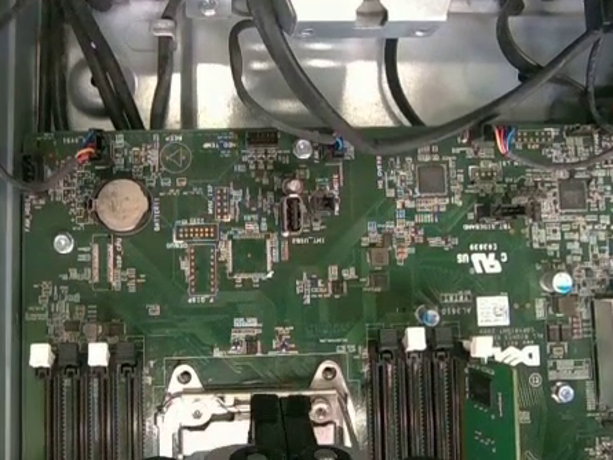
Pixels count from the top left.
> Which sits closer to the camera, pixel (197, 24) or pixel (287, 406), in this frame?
Pixel (287, 406), by the look of it.
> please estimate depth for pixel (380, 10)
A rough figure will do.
Maybe 6 in.
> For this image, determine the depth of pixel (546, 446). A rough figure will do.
Close to 9 in.
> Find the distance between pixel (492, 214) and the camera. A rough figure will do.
It's roughly 9 in from the lens.
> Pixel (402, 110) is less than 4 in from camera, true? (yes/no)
no
